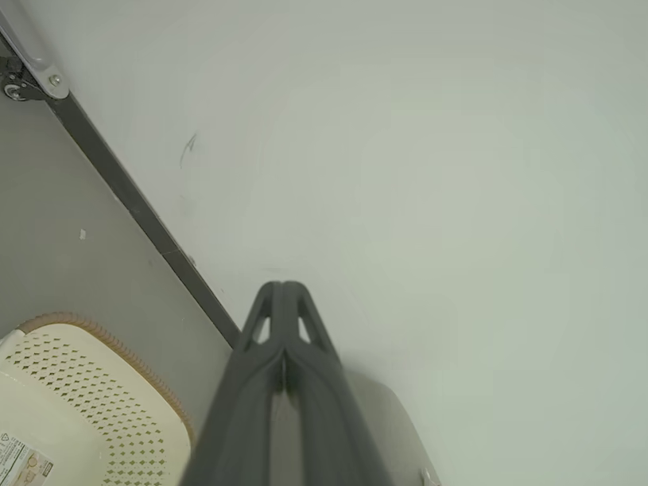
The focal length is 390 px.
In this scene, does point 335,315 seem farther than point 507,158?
Yes

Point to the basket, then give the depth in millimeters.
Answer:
(18,433), 415 millimeters

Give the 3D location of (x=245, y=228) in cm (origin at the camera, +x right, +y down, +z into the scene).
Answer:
(-14.1, -2.5, 69.2)

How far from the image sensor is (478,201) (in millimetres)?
612

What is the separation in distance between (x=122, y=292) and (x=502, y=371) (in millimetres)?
762

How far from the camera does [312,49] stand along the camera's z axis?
0.502 meters

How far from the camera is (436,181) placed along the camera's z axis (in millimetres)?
599

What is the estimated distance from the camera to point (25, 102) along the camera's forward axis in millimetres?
536

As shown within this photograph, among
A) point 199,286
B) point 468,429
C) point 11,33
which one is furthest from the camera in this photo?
point 468,429

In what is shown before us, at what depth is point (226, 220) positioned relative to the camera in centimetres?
68.7

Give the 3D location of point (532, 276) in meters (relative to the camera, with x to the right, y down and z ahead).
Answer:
(0.351, 0.057, 0.683)

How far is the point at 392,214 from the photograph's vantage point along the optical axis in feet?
2.110

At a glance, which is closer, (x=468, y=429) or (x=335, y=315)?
(x=335, y=315)

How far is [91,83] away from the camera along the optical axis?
550 mm

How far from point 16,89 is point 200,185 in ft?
0.990

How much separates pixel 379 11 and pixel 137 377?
535mm

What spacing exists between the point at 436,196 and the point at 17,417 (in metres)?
0.631

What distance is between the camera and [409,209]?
2.079 feet
